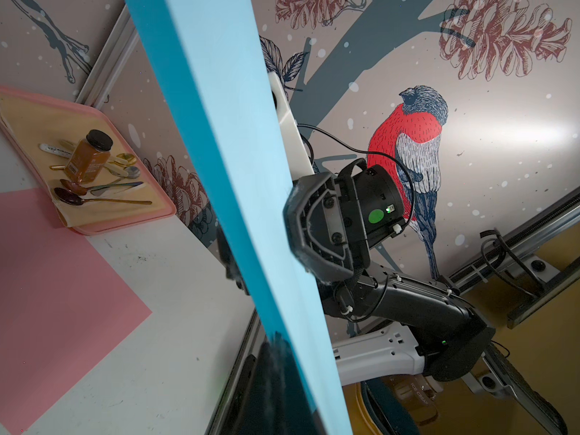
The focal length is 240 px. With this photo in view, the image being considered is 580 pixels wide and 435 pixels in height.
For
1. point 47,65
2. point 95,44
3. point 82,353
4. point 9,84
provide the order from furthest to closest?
point 95,44, point 47,65, point 9,84, point 82,353

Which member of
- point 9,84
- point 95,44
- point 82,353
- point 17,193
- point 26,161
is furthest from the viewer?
point 95,44

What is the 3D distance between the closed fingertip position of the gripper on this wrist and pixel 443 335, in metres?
0.344

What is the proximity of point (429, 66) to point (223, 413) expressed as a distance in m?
0.769

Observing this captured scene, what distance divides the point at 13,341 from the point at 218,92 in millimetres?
420

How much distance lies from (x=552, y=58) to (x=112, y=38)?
0.986 m

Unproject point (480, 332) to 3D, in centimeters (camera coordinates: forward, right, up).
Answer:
(33.8, 24.5, -13.9)

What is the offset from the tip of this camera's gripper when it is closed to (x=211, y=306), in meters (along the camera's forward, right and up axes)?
(0.460, -0.177, -0.143)

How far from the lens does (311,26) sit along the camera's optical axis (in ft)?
1.818

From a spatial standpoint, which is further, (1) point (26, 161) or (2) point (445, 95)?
(2) point (445, 95)

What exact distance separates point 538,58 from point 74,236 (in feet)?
3.134

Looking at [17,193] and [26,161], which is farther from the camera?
[26,161]

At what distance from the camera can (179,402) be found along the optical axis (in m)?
0.381

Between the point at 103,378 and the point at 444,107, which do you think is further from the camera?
the point at 444,107

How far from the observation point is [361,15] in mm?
539

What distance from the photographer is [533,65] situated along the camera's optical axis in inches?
20.94

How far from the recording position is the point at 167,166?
0.689 metres

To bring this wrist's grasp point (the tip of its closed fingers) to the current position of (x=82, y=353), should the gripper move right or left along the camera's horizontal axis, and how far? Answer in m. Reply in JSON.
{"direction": "left", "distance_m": 0.281}

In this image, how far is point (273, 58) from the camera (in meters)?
0.581

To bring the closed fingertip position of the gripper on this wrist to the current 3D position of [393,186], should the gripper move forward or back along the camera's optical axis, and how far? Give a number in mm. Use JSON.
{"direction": "forward", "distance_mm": 137}

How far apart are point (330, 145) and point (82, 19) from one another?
653 mm

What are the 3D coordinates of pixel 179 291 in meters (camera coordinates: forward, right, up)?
(0.513, -0.239, -0.150)

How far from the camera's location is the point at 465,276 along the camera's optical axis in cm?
64.0

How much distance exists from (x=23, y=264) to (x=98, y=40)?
1.875 ft

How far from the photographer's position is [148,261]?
0.498 meters

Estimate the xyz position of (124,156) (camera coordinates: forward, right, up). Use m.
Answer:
(0.616, -0.441, 0.153)

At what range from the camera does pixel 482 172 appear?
0.598 meters
